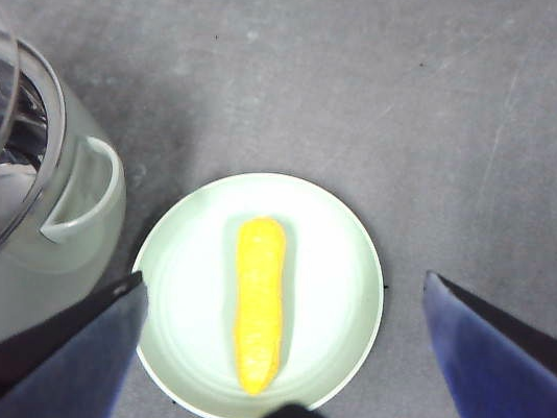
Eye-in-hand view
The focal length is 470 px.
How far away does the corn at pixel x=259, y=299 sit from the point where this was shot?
35.3cm.

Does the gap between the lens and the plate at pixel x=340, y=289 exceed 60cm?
Nope.

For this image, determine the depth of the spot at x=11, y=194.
43.6cm.

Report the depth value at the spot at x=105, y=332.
10.6cm.

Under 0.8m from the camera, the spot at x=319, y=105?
Yep.

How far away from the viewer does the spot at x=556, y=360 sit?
8.6cm.

